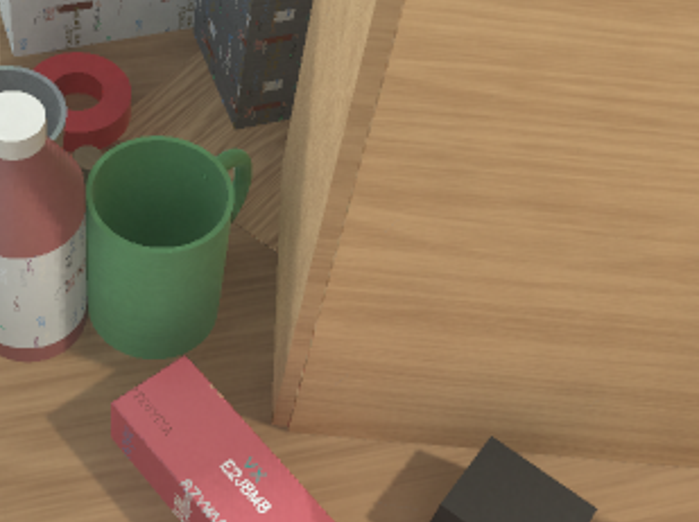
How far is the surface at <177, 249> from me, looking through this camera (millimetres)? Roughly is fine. 593mm
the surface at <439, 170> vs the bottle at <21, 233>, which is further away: The bottle at <21, 233>
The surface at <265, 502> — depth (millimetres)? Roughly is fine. 592mm
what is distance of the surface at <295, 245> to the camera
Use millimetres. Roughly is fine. 623mm
